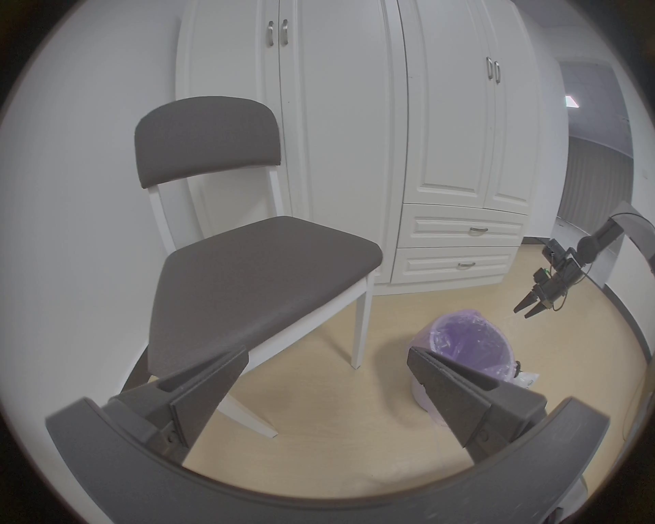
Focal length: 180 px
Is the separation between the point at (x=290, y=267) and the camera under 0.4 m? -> yes
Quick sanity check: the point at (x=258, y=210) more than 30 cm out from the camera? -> yes
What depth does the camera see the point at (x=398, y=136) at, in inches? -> approximately 18.7 in
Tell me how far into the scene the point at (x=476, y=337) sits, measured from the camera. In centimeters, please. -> approximately 37.4 cm
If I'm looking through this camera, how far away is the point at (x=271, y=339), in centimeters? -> approximately 21.1 cm
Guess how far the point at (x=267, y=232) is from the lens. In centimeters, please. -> approximately 40.8 cm
